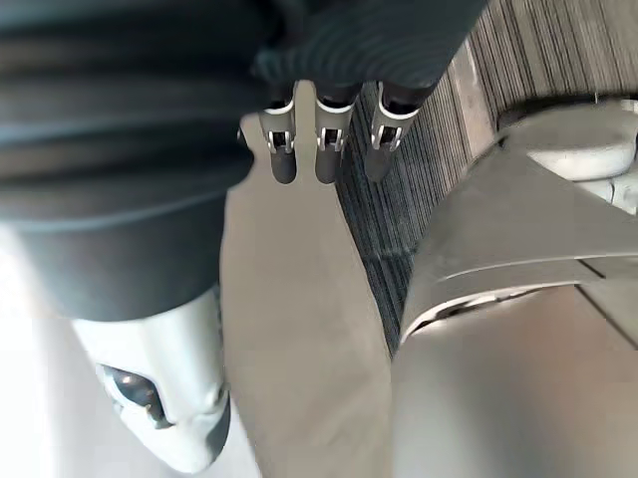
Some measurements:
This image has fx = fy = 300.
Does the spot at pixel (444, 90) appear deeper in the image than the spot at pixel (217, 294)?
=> yep
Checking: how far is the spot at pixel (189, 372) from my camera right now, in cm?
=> 8.2
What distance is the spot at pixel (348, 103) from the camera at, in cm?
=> 12.6
